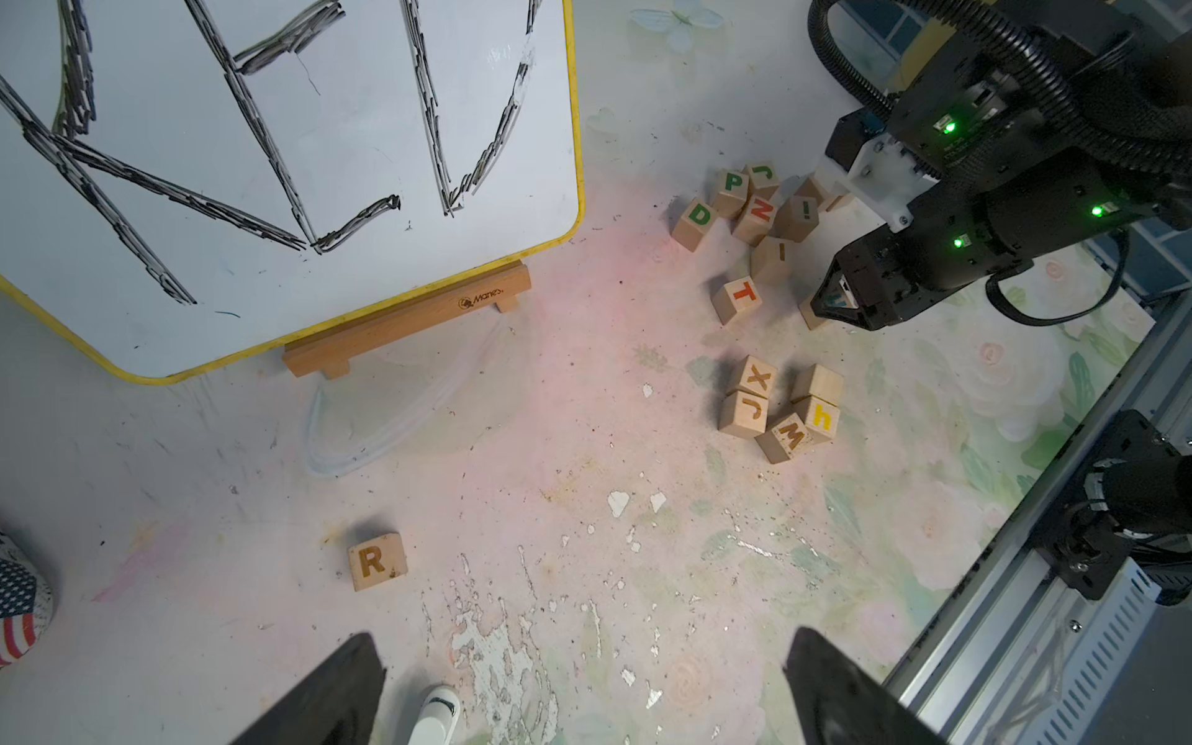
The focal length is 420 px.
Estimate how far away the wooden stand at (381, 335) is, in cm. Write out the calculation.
Real span: about 18.6 cm
Opposite edges: (289, 369), (530, 282)
Span in pixels = sqrt((530 - 289)^2 + (369 - 282)^2) = 256 px
Depth = focal length * real span / span in pixels = 420 * 18.6 / 256 = 30.5 cm
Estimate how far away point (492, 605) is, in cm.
32.8
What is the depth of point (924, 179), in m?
0.273
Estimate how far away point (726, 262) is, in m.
0.427
